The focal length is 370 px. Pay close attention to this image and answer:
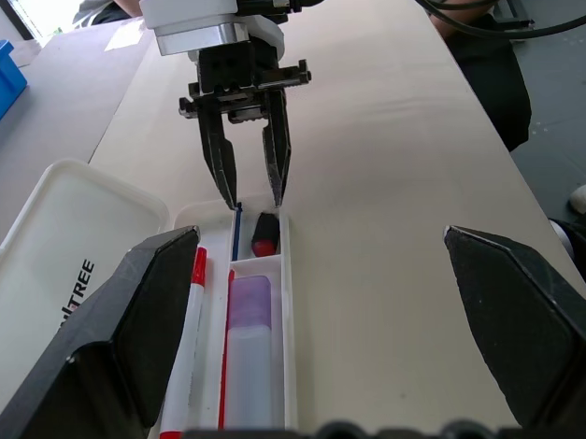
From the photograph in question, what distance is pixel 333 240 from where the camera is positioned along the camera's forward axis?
10.25 inches

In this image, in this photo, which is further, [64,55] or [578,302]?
[64,55]

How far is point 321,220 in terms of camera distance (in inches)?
10.76

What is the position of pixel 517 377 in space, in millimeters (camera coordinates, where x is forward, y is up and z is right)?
(73, -32, 45)

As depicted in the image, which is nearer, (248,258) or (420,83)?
(248,258)

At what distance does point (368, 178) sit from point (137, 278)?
243mm

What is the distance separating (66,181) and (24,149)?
0.852ft

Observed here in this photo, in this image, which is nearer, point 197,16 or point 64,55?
point 197,16

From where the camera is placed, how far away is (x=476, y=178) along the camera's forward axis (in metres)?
0.27

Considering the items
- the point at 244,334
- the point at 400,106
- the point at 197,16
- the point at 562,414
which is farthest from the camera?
the point at 400,106

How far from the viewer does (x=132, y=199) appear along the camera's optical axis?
273 mm

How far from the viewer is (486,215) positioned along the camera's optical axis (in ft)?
0.82

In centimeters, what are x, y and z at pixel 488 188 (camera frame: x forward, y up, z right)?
(26.3, 2.2, 13.9)

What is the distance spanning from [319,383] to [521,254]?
157 millimetres

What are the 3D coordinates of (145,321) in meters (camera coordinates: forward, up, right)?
(0.068, -0.019, -0.028)

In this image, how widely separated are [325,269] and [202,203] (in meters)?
0.12

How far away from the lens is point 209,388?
0.677 feet

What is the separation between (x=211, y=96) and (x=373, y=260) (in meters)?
0.15

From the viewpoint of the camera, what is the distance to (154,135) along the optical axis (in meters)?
0.39

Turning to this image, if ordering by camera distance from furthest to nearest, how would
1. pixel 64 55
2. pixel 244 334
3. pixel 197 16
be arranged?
pixel 64 55, pixel 244 334, pixel 197 16

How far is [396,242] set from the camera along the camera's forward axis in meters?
0.25

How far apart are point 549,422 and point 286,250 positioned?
196mm

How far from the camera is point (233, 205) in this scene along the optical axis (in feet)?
0.88
